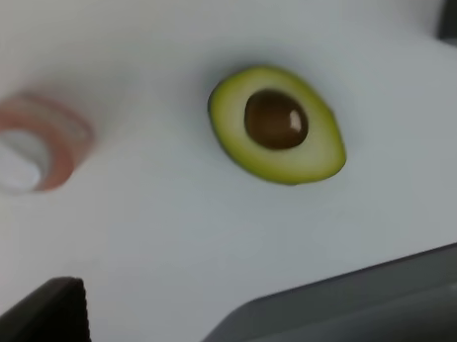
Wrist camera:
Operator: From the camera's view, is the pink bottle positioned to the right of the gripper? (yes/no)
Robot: No
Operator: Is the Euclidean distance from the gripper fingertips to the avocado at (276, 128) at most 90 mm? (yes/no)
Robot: No
